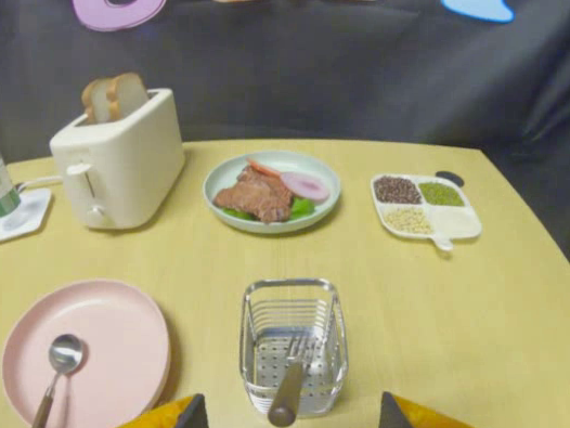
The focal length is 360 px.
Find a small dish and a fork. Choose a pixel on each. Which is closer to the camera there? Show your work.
Small dish: at (284, 160), depth ~ 59.3 cm
Fork: at (289, 388), depth ~ 18.8 cm
Comparison: 18.8 < 59.3
Answer: fork
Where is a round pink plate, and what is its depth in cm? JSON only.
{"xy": [102, 310], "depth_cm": 36.1}
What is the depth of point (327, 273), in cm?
43.2
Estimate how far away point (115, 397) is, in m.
0.288
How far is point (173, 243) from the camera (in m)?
0.463
